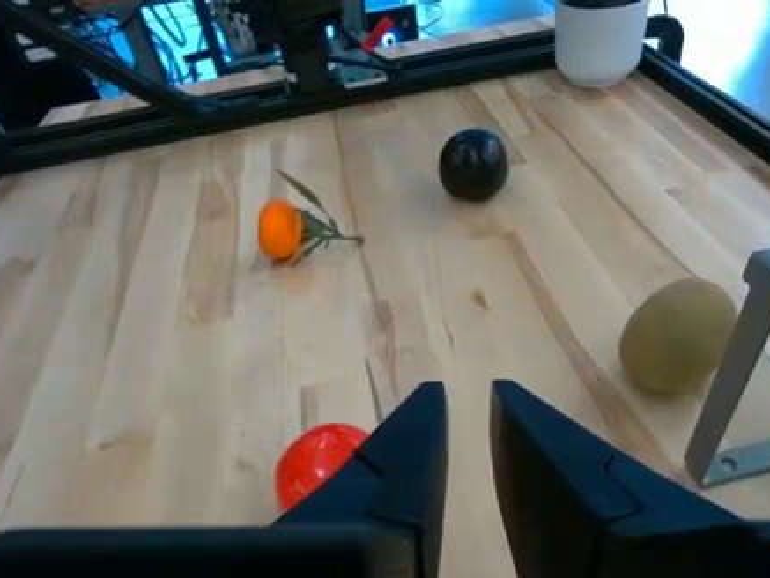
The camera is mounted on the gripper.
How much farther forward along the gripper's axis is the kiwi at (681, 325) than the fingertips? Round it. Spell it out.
eighteen centimetres
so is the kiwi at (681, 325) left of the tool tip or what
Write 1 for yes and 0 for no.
0
